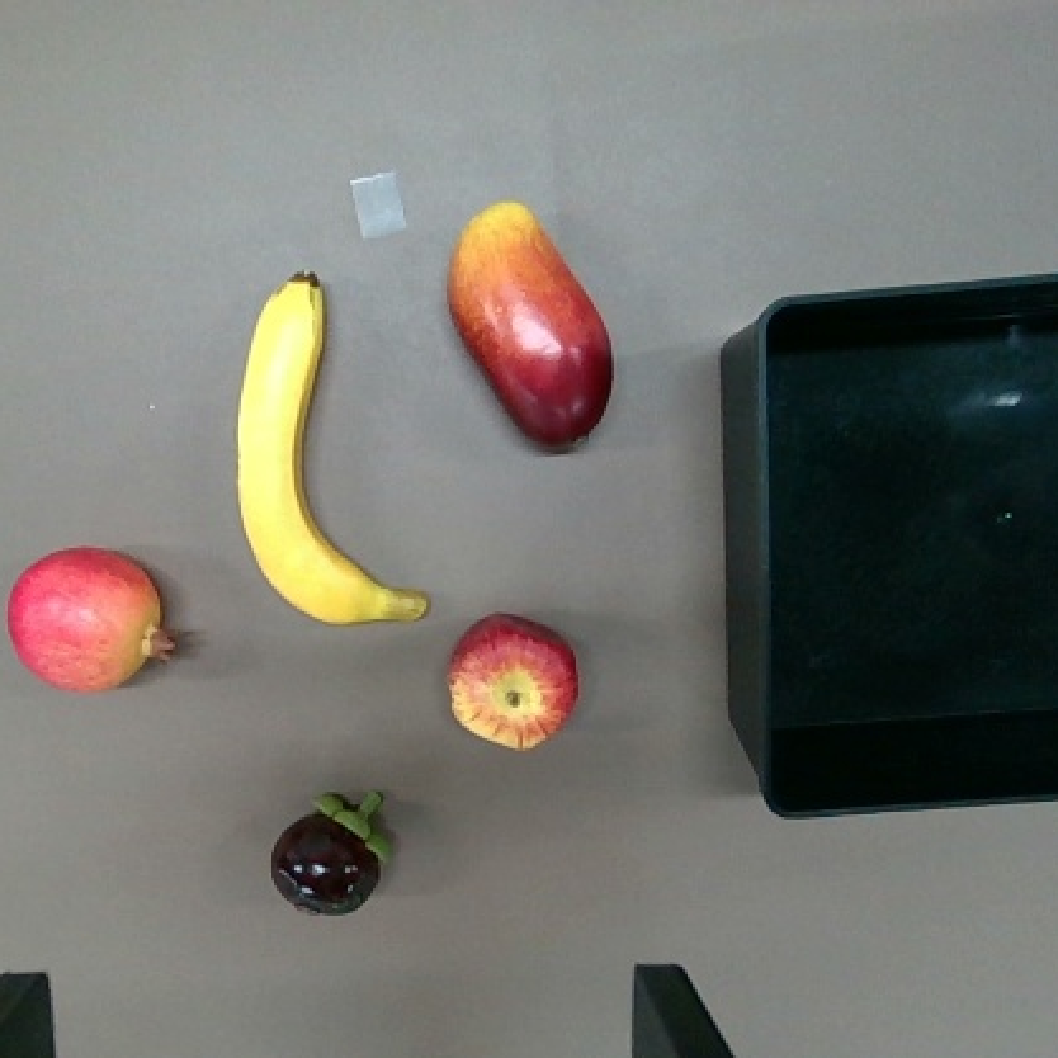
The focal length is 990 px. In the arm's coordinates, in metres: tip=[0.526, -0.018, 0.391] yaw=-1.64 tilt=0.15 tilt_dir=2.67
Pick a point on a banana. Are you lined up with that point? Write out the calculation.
Banana: pixel (280, 485)
Spot straight below the gripper: (433, 572)
Gap right in the picture ≈ -0.076 m
Gap up in the picture ≈ 0.053 m
Picture right, in the arm's axes = (cos(yaw), sin(yaw)) = (cos(-1.64), sin(-1.64)) = (-0.069, -0.998)
Picture up, in the arm's axes = (-sin(yaw), cos(yaw)) = (0.998, -0.069)
Move = gap right × picture right + gap up × picture up = -0.076 × (-0.069, -0.998) + 0.053 × (0.998, -0.069) = (0.058, 0.072) m
Goal = tip + move = (0.526, -0.018) + (0.058, 0.072) = (0.584, 0.054) m
Length of the move = √(0.058² + 0.072²) = 0.092 m
Lined up (within 0.02 m)? 0.092 ≥ 0.02, so no
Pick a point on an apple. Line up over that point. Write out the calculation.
Apple: pixel (511, 681)
Spot straight below the gripper: (433, 572)
Gap right in the picture ≈ 0.041 m
Gap up in the picture ≈ -0.046 m
Picture right, in the arm's axes = (cos(yaw), sin(yaw)) = (cos(-1.64), sin(-1.64)) = (-0.069, -0.998)
Picture up, in the arm's axes = (-sin(yaw), cos(yaw)) = (0.998, -0.069)
Move = gap right × picture right + gap up × picture up = 0.041 × (-0.069, -0.998) + (-0.046) × (0.998, -0.069) = (-0.049, -0.038) m
Goal = tip + move = (0.526, -0.018) + (-0.049, -0.038) = (0.477, -0.056) m
Length of the move = √((-0.049)² + (-0.038)²) = 0.062 m
Lined up to begin with (within 0.02 m)? 0.062 ≥ 0.02, so no
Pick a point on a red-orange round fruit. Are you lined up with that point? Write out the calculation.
Red-orange round fruit: pixel (87, 622)
Spot straight below the gripper: (433, 572)
Gap right in the picture ≈ -0.173 m
Gap up in the picture ≈ -0.012 m
Picture right, in the arm's axes = (cos(yaw), sin(yaw)) = (cos(-1.64), sin(-1.64)) = (-0.069, -0.998)
Picture up, in the arm's axes = (-sin(yaw), cos(yaw)) = (0.998, -0.069)
Move = gap right × picture right + gap up × picture up = -0.173 × (-0.069, -0.998) + (-0.012) × (0.998, -0.069) = (0.000, 0.173) m
Goal = tip + move = (0.526, -0.018) + (0.000, 0.173) = (0.526, 0.155) m
Length of the move = √(0.000² + 0.173²) = 0.173 m
Lined up (within 0.02 m)? 0.173 ≥ 0.02, so no
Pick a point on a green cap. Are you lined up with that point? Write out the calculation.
Green cap: pixel (343, 813)
Spot straight below the gripper: (433, 572)
Gap right in the picture ≈ -0.052 m
Gap up in the picture ≈ -0.133 m
Picture right, in the arm's axes = (cos(yaw), sin(yaw)) = (cos(-1.64), sin(-1.64)) = (-0.069, -0.998)
Picture up, in the arm's axes = (-sin(yaw), cos(yaw)) = (0.998, -0.069)
Move = gap right × picture right + gap up × picture up = -0.052 × (-0.069, -0.998) + (-0.133) × (0.998, -0.069) = (-0.129, 0.061) m
Goal = tip + move = (0.526, -0.018) + (-0.129, 0.061) = (0.397, 0.043) m
Length of the move = √((-0.129)² + 0.061²) = 0.143 m
Lined up (within 0.02 m)? 0.143 ≥ 0.02, so no
